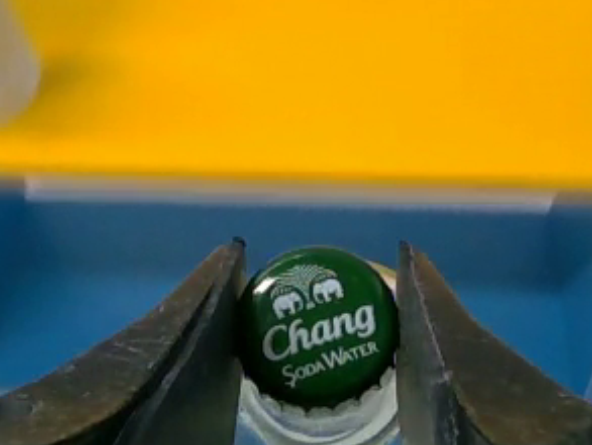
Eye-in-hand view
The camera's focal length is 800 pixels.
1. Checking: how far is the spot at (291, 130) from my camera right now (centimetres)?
Roughly 42 centimetres
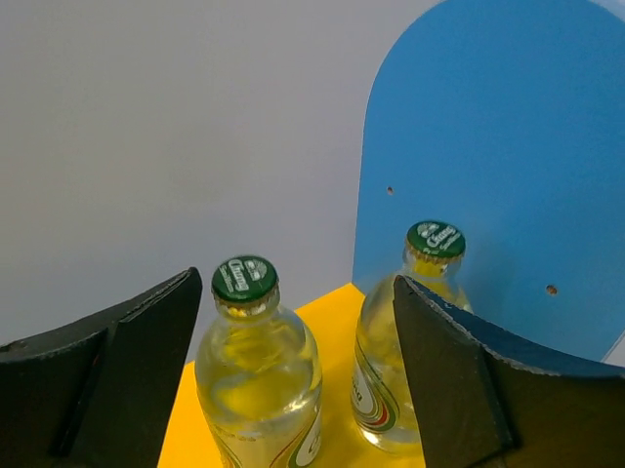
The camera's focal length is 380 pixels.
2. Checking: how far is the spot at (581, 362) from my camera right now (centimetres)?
Roughly 7 centimetres
